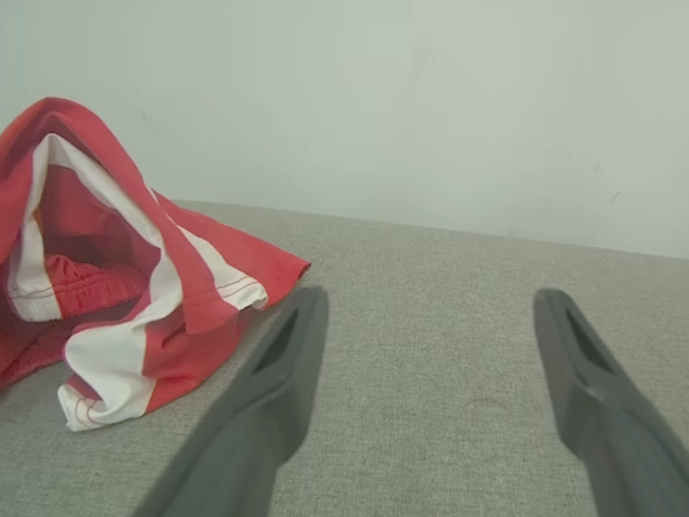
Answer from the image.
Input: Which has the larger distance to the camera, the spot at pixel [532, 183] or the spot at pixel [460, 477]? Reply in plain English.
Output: The spot at pixel [532, 183] is deeper.
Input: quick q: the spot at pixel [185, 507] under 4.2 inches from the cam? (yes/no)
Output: Yes
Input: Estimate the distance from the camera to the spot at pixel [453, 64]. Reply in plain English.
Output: Close to 23.3 inches.
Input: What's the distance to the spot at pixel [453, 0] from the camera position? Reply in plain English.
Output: Roughly 22.3 inches.
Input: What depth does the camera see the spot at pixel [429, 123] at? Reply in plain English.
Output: Looks like 24.5 inches.
